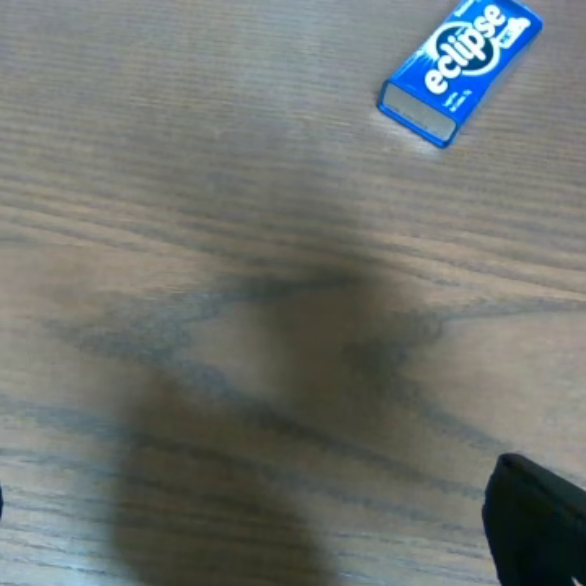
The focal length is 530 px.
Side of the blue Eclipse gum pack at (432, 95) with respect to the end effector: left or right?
right
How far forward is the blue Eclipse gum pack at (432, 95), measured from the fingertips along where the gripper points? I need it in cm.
17.1 cm
